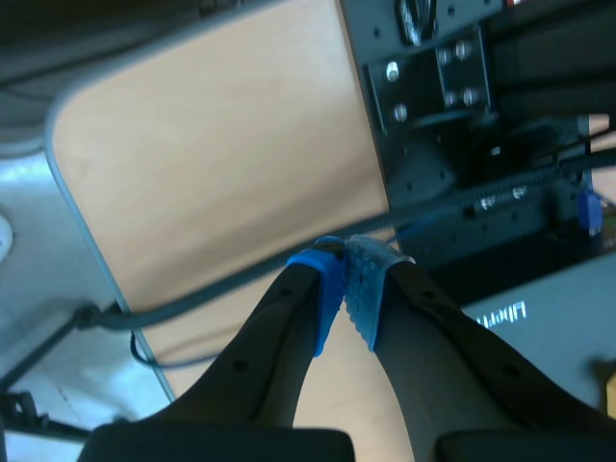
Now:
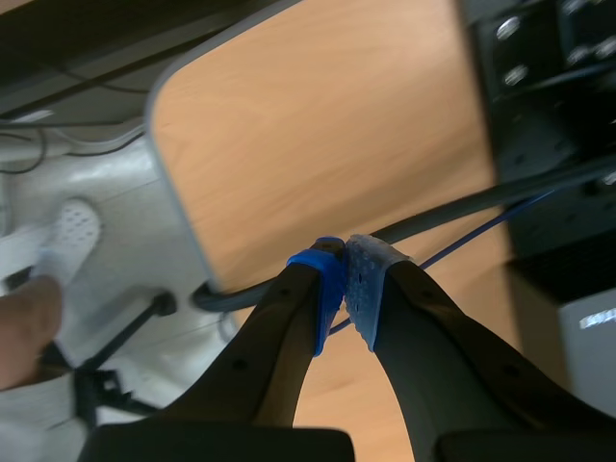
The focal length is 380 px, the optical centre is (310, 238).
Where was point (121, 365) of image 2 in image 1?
[33, 385]
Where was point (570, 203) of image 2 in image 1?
[453, 225]
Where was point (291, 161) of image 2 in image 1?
[198, 183]
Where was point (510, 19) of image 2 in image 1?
[397, 64]
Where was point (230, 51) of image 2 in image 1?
[135, 75]
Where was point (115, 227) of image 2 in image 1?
[29, 236]
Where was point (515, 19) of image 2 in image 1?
[401, 64]
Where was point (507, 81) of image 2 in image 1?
[397, 117]
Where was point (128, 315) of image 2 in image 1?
[45, 330]
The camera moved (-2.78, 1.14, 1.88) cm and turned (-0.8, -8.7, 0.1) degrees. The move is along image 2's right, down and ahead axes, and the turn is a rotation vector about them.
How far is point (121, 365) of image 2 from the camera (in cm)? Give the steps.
Match in image 1: (33, 385)
Lens distortion: small
With the camera's turn undone = (33, 385) rotated by (0.8, 8.7, -0.1) degrees = (114, 366)
Disparity in x = 114 - 121 = -7 px, too small to triangulate
Depth ≈ 119.1 cm
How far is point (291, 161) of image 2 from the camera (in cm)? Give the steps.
Match in image 1: (198, 183)
Lens distortion: small
With the camera's turn undone = (198, 183) rotated by (0.8, 8.7, -0.1) degrees = (258, 180)
Disparity in x = 258 - 291 = -33 px
Pixels from centre = 258 - 310 = -52 px
Depth = (focal length · move right - pixels from centre · move ahead) / disparity = (380 · (-2.78) - (-52) · 1.88) / (-33) = (-1056.4 - (-97.76)) / (-33) = -958.64 / (-33) = 29.0 cm
